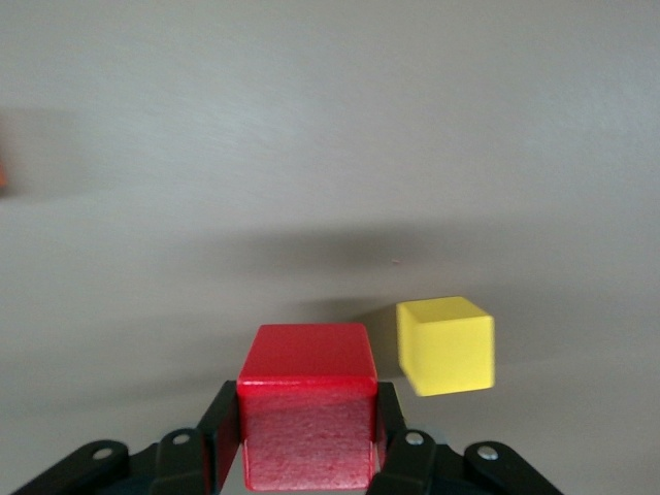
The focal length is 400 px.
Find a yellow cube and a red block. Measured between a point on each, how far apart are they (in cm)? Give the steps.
Yellow cube: pixel (446, 332), depth: about 25.0 cm
Red block: pixel (307, 381), depth: about 14.6 cm
Offset in the image plane: about 8.0 cm
Depth offset = 25.0 - 14.6 = 10.4 cm
Distance = sqrt(offset in the image plane^2 + depth offset^2) = sqrt(8.0^2 + 10.4^2) = 13.1 cm
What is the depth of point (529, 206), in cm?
29.7
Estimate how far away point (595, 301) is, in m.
0.315
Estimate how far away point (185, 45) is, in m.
0.255
